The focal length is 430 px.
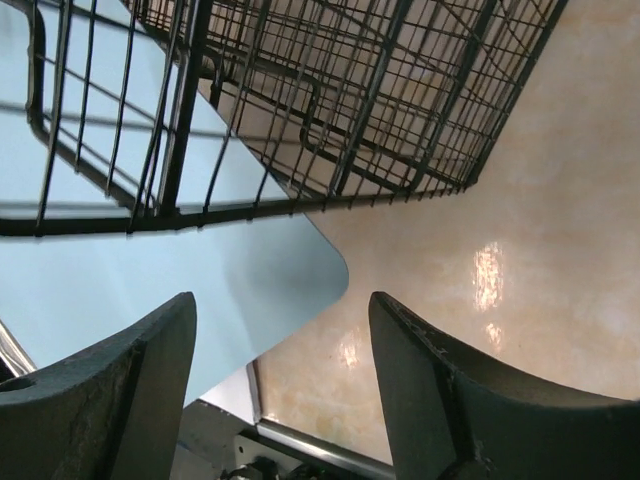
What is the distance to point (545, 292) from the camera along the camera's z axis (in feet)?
0.776

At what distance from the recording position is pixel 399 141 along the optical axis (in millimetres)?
275

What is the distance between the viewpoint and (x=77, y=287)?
0.765 feet

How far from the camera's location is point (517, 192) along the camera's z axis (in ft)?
0.782

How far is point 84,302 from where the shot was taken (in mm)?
234

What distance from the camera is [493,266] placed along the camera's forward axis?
251 millimetres

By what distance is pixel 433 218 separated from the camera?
26.9cm

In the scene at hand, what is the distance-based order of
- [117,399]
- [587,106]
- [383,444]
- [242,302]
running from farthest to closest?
[383,444] → [587,106] → [242,302] → [117,399]

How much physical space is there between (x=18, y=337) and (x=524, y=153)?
1.146ft

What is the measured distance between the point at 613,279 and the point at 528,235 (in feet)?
0.142

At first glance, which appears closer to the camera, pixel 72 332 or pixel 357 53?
pixel 72 332

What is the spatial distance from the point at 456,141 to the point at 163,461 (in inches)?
8.67

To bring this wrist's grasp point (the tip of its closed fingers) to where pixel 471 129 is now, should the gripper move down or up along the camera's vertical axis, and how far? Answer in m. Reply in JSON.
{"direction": "up", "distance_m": 0.084}

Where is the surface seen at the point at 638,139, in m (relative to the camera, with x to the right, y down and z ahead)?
(0.145, -0.046, 0.205)

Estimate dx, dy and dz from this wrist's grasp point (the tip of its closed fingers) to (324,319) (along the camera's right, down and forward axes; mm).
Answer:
(16, 39, 181)

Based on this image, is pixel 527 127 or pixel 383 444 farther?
pixel 383 444

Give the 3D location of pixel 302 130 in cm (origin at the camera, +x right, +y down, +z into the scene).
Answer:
(-1.3, -8.1, 32.0)

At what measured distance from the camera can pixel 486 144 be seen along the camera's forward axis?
0.802 ft

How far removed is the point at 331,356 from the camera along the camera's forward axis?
13.00 inches

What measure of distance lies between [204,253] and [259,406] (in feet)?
0.804

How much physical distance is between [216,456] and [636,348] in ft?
1.231

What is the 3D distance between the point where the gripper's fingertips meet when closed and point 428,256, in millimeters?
149

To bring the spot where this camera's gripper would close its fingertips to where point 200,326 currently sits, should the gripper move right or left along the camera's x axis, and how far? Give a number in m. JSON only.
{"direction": "left", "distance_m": 0.041}

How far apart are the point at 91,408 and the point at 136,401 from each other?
0.80 inches

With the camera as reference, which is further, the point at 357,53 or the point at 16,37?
the point at 357,53

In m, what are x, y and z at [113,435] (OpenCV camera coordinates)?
(-0.038, 0.036, 0.076)

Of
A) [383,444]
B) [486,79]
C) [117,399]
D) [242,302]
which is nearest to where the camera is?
[117,399]
